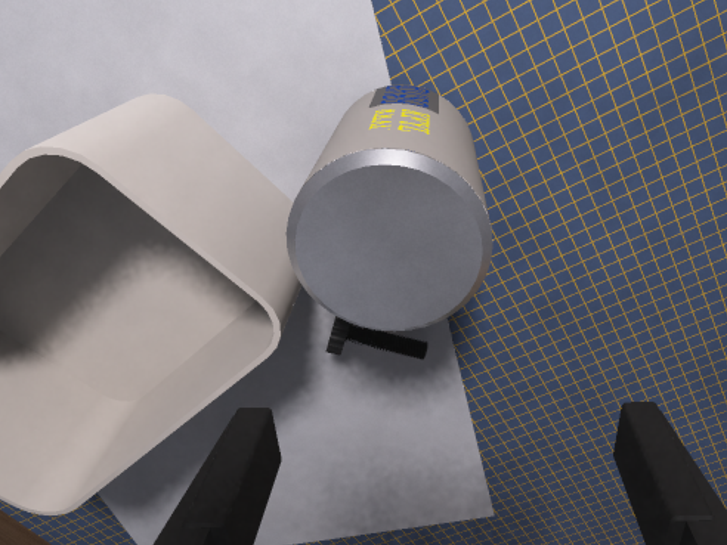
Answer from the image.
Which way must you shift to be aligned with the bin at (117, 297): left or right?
Left
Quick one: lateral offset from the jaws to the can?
Left: 1.7 cm
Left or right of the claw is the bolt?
Left
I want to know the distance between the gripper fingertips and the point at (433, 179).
8.8 cm
